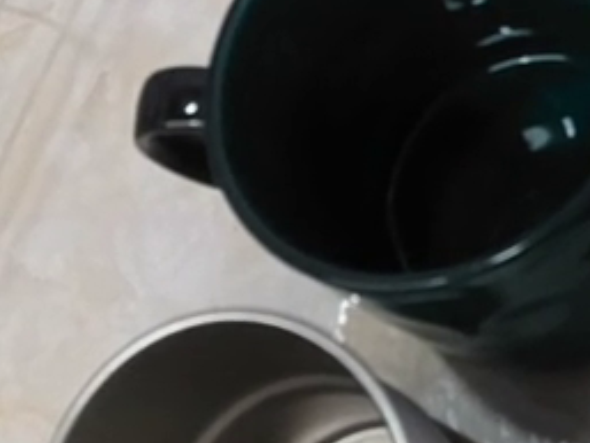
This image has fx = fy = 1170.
Operator: Find the depth of the dark green mug at x=469, y=83. (in inches) Tell me briefly.
Robot: Somewhere near 11.2 inches.
Operator: 4 inches — is point x=522, y=285 closer than that to the camera? (yes/no)
Robot: No.
Operator: Point x=510, y=416 is how far from the camera, in inches? Answer in a sentence.
Robot: It's roughly 10.5 inches from the lens.
Operator: Please tell me the depth of point x=375, y=138 as seen from the camera. (in inches) Tell me briefly.
Robot: Approximately 11.0 inches.
Operator: Estimate depth: point x=143, y=47. (in inches) Tell me briefly.
Robot: Approximately 14.0 inches.
Operator: distance from camera to point x=506, y=372, in inches? Answer in a sentence.
Robot: It's 10.6 inches away.
Operator: depth from camera for point x=435, y=90
(in inches) Tell me briefly.
Robot: About 11.2 inches from the camera.
